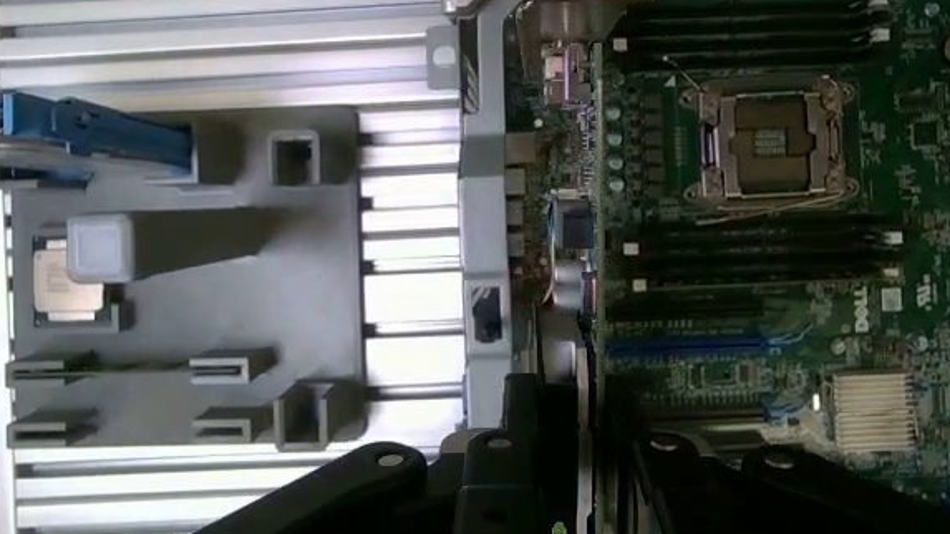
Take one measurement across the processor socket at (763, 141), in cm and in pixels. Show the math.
Actual span ≈ 8.1 cm
Edge pixels: (701, 143), (842, 140)
Span in pixels = √((842 - 701)² + (143 - 140)²) = 141 px
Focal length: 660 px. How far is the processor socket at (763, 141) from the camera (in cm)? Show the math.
Depth = focal length × actual span / span in pixels = 660 × 8.1 / 141 = 37.9 cm
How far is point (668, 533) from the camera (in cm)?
8.7
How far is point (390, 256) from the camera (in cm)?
40.6
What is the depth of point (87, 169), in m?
0.390
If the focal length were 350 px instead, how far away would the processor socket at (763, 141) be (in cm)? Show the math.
Depth = focal length × actual span / span in pixels = 350 × 8.1 / 141 = 20.1 cm
